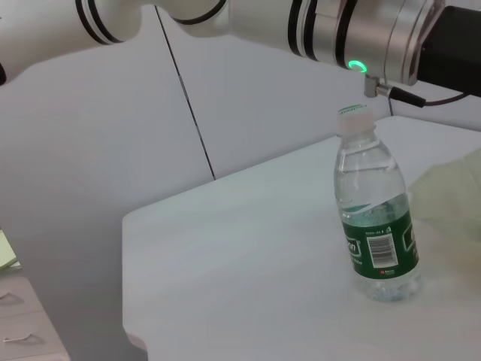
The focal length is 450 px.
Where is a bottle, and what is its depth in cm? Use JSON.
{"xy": [371, 197], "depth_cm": 38.6}
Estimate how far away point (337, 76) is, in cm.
92.9
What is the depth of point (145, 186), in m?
0.894
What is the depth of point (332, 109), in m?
0.949
